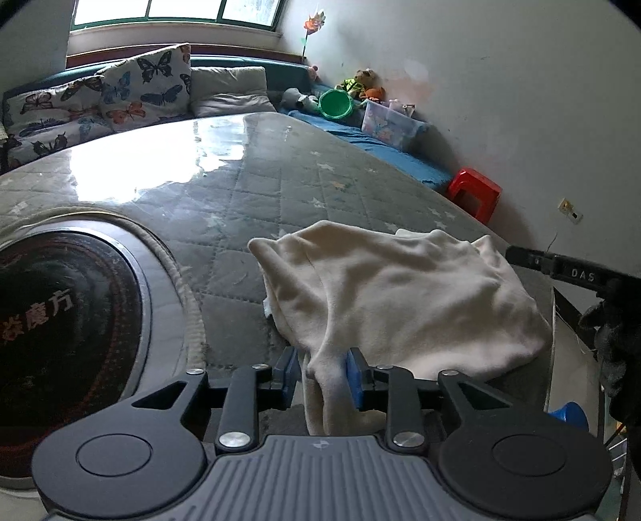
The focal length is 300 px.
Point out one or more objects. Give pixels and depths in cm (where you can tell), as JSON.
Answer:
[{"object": "cream garment", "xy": [401, 295], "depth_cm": 20.2}, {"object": "round dark hotplate", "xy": [60, 340]}, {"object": "grey quilted table", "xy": [281, 189], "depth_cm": 33.6}]

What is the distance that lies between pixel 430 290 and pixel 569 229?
193.9 centimetres

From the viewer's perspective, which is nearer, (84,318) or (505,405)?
(505,405)

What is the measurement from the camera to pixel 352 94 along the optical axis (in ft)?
6.195

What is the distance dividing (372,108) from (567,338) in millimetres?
2085

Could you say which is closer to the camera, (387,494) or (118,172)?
(387,494)

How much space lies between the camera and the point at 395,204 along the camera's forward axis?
0.392m

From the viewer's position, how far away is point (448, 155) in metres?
1.777

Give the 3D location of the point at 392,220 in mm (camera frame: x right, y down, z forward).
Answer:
(88, -74, 353)

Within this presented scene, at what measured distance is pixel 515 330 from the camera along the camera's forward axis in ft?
0.669

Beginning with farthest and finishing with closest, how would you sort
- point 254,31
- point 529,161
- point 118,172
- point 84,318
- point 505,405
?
point 254,31, point 529,161, point 118,172, point 84,318, point 505,405

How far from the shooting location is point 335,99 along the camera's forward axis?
1.855 meters

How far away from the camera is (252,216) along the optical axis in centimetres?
28.3

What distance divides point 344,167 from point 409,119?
5.018ft

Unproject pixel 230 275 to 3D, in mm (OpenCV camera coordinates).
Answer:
(-69, -4, 219)

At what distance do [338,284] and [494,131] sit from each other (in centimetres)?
196.0

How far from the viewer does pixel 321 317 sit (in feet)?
0.558

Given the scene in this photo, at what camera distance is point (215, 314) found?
0.190 meters
